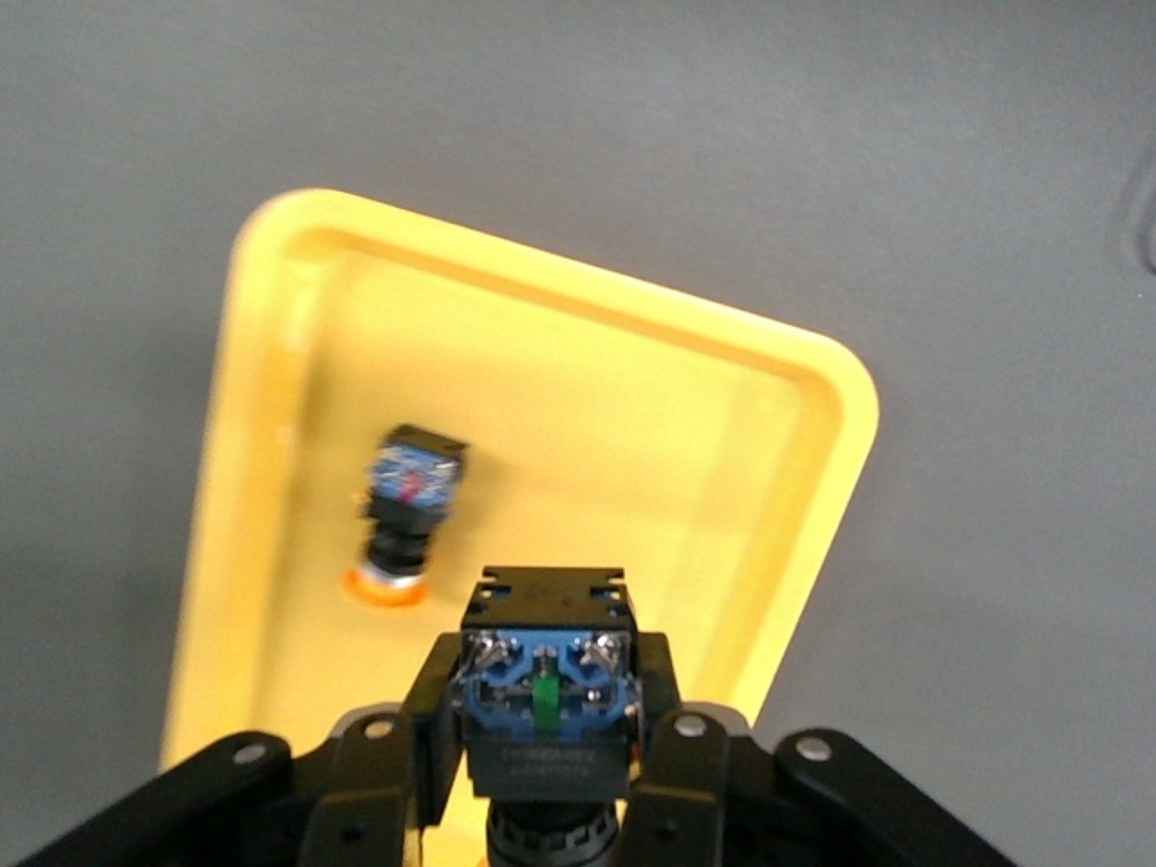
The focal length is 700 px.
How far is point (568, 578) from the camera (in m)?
0.160
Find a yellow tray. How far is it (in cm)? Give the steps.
Location: (656, 432)
Edges: (203, 470), (821, 561)
Size in the image = √((821 - 203)² + (561 - 470)²) = 625 px
Physical size ≈ 26.9 cm
Distance from the camera = focal length · physical size / size in the image = 700 · 26.9 / 625 = 30.1 cm
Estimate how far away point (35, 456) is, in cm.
32.9
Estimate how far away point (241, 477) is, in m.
0.299
